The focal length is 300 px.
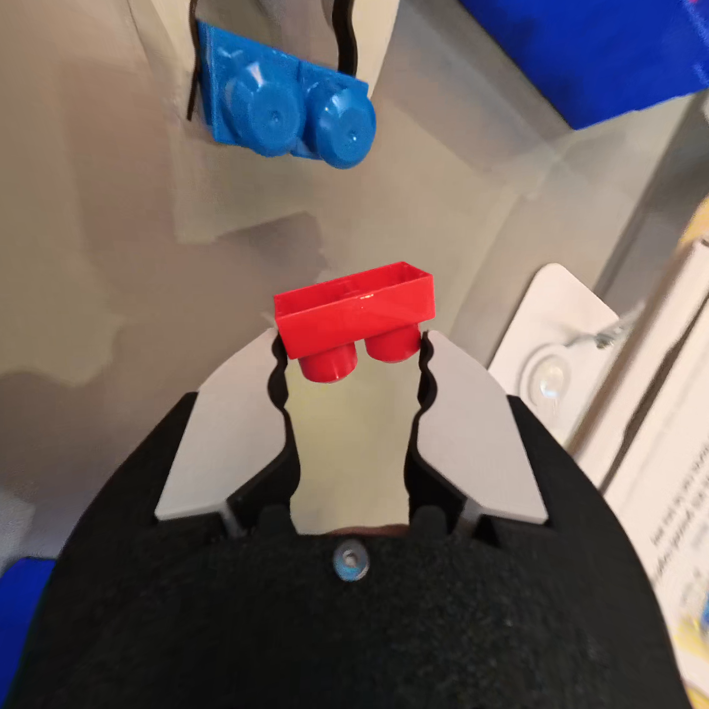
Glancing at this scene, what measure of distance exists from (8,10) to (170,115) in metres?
0.076

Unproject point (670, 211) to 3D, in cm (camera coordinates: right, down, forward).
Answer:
(38.8, -17.5, 36.5)

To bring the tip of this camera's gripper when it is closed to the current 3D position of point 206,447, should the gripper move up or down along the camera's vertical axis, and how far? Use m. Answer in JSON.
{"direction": "down", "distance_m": 0.032}

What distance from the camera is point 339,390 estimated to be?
10.26 inches

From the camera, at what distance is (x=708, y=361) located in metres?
0.177

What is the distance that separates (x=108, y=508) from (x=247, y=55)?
14.2cm

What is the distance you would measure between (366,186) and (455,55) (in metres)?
0.128

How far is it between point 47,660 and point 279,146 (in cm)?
13.9

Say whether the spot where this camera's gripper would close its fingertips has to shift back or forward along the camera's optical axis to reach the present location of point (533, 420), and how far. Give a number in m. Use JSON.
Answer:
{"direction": "back", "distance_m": 0.062}

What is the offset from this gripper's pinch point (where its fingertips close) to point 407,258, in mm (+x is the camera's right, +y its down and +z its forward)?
(47, -74, 115)

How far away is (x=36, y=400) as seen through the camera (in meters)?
0.188

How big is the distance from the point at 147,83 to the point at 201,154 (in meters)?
0.043

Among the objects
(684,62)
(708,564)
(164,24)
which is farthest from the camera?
(684,62)

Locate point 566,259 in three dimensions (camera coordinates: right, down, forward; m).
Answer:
(0.230, -0.103, 0.322)

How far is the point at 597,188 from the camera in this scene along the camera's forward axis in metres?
0.316

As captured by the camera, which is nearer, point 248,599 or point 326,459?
point 248,599

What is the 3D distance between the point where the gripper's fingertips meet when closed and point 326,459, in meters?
0.165

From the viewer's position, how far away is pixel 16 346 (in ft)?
0.588

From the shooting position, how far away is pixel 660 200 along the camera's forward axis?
355mm

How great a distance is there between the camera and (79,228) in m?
0.179

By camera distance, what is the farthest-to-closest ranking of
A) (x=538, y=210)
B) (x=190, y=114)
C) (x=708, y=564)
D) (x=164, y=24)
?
(x=538, y=210) → (x=708, y=564) → (x=190, y=114) → (x=164, y=24)

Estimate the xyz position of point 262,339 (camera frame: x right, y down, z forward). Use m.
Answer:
(-0.036, -0.006, 0.116)

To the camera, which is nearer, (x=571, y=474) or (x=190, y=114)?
(x=571, y=474)

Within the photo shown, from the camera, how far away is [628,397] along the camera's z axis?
18.1 centimetres

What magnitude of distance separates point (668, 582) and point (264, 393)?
24.7cm

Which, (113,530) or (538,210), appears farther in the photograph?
(538,210)

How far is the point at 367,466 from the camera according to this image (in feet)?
0.941
